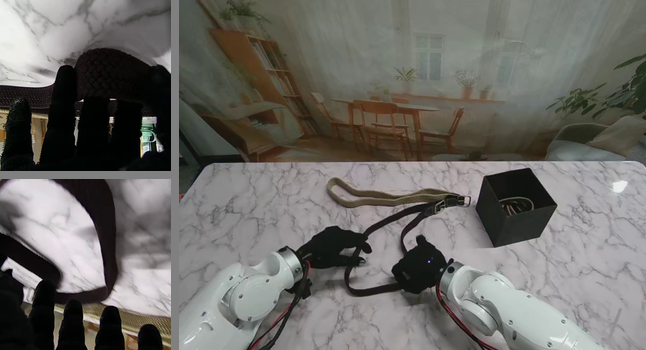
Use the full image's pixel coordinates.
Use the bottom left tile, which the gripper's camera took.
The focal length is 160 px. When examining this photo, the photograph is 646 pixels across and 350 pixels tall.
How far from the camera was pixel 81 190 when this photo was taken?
0.127m

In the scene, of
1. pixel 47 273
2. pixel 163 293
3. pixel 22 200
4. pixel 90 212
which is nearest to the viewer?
pixel 90 212

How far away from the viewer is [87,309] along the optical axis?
347 mm

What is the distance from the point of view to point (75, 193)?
0.436 feet

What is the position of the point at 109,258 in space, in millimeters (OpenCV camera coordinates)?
(26, -6, 182)

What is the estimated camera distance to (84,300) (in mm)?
315

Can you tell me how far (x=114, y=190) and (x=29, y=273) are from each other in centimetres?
29.4

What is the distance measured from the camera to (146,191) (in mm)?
114

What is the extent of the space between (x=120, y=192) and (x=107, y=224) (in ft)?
0.097

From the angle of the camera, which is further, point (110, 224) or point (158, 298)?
point (158, 298)

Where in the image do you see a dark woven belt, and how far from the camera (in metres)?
[106,238], 0.157 metres

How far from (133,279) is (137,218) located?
0.326 ft

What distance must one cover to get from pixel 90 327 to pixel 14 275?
431mm

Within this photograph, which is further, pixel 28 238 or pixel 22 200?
pixel 28 238

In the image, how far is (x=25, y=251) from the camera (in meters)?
0.245

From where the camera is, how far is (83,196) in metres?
0.131

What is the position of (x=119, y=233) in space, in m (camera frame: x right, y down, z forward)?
(0.031, -0.028, 0.155)

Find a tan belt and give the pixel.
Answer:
(165, 332)

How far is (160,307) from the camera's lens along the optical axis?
0.828 feet
